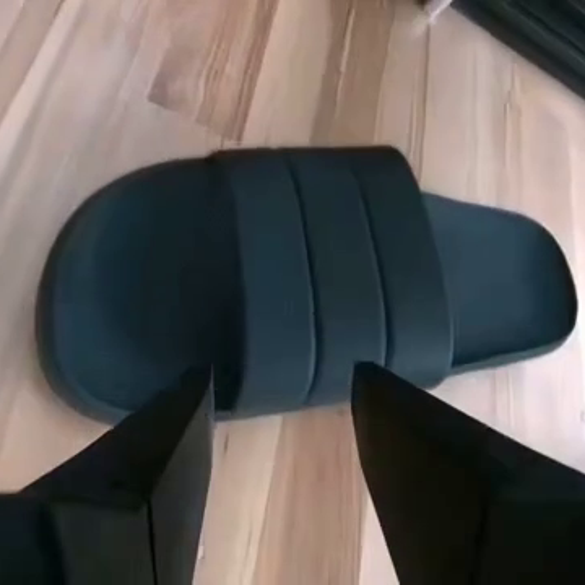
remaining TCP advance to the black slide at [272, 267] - 56 millimetres
